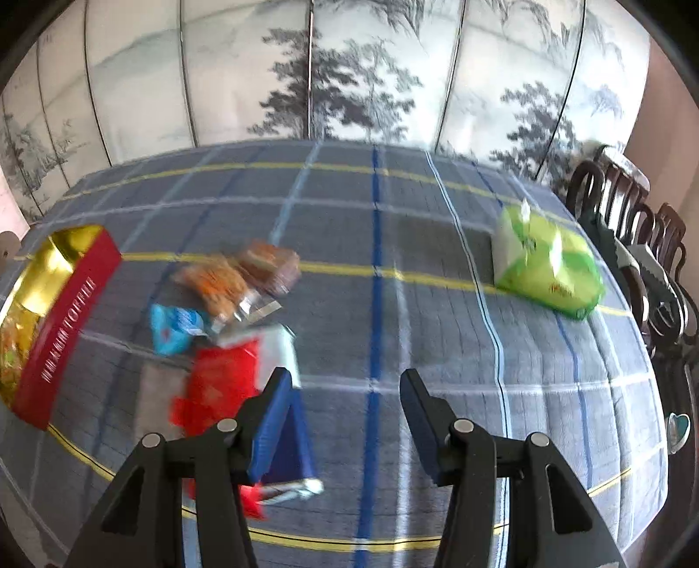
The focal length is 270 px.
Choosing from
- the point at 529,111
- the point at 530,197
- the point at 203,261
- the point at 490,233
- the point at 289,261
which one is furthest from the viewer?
the point at 529,111

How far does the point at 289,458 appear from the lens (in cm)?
13.5

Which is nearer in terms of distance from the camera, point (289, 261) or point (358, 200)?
point (289, 261)

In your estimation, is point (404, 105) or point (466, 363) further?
point (404, 105)

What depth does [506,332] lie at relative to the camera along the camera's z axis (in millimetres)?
210

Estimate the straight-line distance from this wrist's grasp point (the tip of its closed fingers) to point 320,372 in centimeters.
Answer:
5.7

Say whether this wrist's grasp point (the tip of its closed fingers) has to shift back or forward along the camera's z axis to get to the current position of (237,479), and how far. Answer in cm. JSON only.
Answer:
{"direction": "back", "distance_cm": 7.0}

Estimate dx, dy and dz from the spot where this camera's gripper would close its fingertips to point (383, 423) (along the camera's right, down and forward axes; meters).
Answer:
(0.024, 0.043, 0.032)

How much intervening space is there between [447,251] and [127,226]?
1.384 feet

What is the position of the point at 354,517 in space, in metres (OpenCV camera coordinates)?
(0.006, 0.129, 0.123)

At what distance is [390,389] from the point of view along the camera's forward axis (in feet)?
0.580

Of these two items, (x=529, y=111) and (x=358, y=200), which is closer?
(x=358, y=200)

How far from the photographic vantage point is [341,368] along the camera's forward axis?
0.607 feet

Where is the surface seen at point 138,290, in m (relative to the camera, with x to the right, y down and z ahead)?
(-0.209, -0.012, 0.214)

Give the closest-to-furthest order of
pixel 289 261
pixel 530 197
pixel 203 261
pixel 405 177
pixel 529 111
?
pixel 289 261 < pixel 203 261 < pixel 405 177 < pixel 530 197 < pixel 529 111

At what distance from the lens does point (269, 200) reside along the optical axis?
30.9cm

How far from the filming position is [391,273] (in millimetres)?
243

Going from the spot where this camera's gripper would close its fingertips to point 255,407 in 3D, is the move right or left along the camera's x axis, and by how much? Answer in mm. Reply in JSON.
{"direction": "left", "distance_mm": 32}

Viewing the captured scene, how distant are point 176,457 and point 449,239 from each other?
1.002 ft

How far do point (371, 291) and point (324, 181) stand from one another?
0.656ft

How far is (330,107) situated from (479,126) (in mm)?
570

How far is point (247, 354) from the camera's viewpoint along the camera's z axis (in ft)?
0.485

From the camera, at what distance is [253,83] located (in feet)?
2.164

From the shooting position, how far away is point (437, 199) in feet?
1.102

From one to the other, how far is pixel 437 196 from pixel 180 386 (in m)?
0.370

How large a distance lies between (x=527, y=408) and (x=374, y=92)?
0.965 metres

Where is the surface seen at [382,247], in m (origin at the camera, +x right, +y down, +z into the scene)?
(0.038, -0.055, 0.264)
